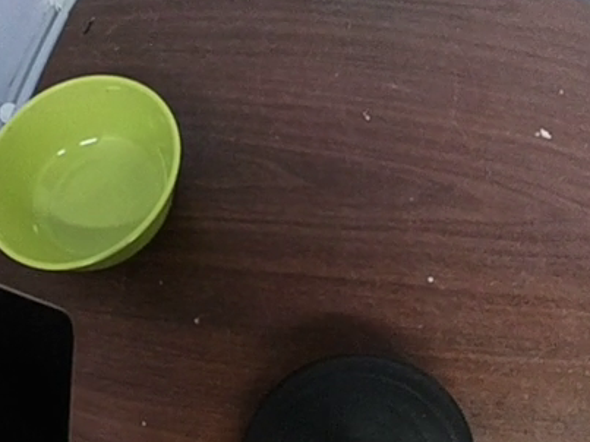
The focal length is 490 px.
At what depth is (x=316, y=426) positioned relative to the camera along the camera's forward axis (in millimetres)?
209

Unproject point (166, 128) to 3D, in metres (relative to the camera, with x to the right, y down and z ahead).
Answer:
(-0.067, -0.049, 0.250)

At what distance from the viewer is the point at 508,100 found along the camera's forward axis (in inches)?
12.63

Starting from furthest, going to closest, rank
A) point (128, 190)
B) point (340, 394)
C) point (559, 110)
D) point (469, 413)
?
point (559, 110) → point (128, 190) → point (469, 413) → point (340, 394)

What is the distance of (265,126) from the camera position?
304 millimetres

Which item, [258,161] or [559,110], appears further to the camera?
[559,110]

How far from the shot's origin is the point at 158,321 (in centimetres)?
25.4

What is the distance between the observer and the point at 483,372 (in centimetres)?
24.8

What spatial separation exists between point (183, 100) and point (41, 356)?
21.8 centimetres

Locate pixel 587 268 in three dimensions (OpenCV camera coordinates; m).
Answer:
(0.185, 0.026, 0.273)

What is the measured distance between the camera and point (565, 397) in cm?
24.2

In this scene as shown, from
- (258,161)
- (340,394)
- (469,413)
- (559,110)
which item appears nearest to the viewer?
(340,394)

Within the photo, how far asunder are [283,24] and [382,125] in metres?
0.108

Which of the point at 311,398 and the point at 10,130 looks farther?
the point at 10,130

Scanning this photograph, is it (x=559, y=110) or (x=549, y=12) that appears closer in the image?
(x=559, y=110)

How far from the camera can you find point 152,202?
0.265 meters

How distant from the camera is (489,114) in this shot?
31.4cm

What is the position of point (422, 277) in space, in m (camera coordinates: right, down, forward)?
(0.071, 0.031, 0.268)

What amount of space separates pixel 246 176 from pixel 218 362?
0.109m

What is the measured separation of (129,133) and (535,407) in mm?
280

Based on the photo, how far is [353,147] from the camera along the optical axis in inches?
11.79

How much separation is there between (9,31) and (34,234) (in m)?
0.223

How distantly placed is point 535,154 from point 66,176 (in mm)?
297
